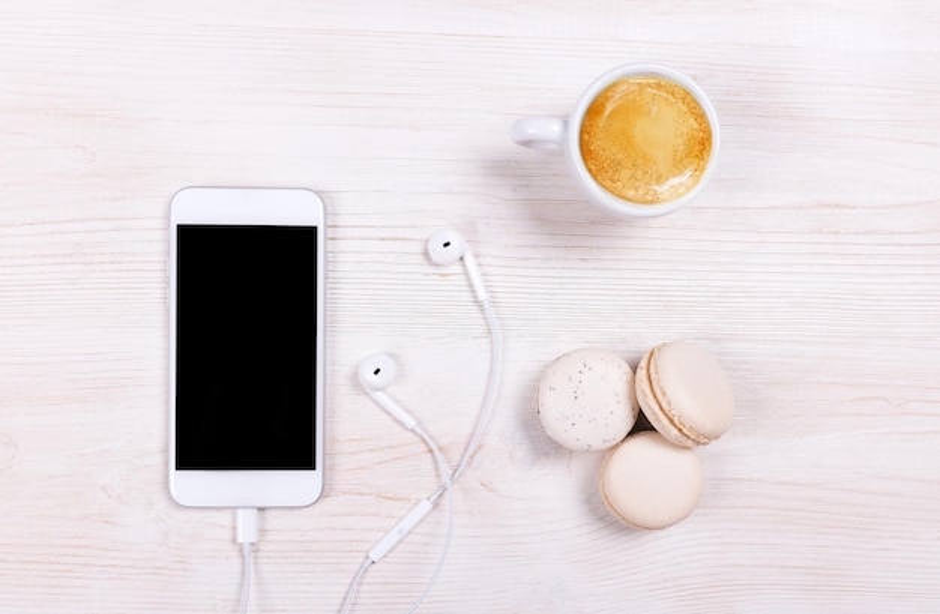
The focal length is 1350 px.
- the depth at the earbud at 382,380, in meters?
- Roughly 0.586 m from the viewpoint.
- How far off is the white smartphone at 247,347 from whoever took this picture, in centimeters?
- The camera is 58.6 cm from the white smartphone at 247,347.
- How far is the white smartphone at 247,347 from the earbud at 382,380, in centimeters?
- Just about 6.0 cm.
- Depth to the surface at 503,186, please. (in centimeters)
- Close to 59.9 cm.
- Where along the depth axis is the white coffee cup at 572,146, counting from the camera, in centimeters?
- Estimated at 54.6 cm.
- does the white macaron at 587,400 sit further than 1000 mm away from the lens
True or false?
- false
